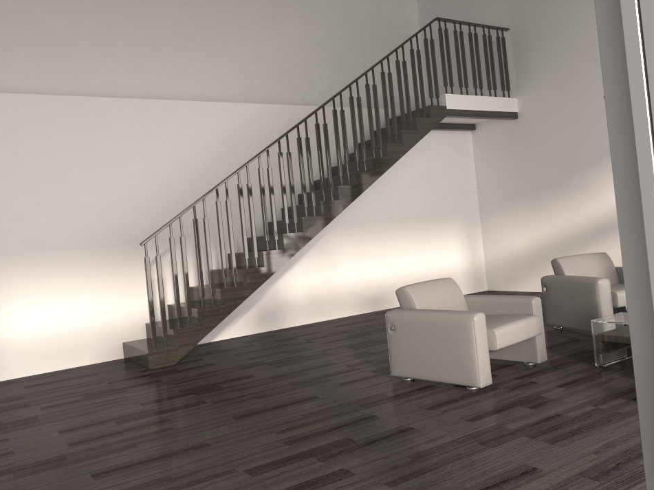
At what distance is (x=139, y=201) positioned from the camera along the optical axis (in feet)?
23.5

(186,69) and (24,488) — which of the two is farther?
(186,69)

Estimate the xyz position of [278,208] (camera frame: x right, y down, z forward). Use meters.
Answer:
(-0.64, -0.49, 8.14)

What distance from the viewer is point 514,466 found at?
290 cm

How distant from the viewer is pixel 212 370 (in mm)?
5821

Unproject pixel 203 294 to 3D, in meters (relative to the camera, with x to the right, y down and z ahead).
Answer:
(-1.31, 0.52, 6.50)

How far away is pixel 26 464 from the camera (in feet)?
11.9

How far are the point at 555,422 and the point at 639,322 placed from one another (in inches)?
100

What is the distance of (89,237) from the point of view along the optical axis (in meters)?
6.84

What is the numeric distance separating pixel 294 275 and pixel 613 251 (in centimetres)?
432

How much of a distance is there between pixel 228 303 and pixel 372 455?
3688 millimetres

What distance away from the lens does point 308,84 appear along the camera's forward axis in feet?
31.6

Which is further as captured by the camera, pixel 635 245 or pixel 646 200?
pixel 635 245

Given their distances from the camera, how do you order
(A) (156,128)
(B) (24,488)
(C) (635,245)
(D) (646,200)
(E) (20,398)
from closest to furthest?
(D) (646,200) < (C) (635,245) < (B) (24,488) < (E) (20,398) < (A) (156,128)

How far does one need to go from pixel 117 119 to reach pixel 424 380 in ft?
15.4

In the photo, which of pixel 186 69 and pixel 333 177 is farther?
pixel 186 69

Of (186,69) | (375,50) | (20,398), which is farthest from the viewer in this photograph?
(375,50)

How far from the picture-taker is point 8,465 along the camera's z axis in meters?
3.65

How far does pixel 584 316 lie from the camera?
574cm

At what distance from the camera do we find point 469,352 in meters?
4.22

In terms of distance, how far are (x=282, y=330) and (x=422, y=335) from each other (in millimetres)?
3653

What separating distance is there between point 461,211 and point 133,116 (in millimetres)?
5365

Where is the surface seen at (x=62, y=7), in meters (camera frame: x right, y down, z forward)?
(-3.38, -3.03, 7.70)
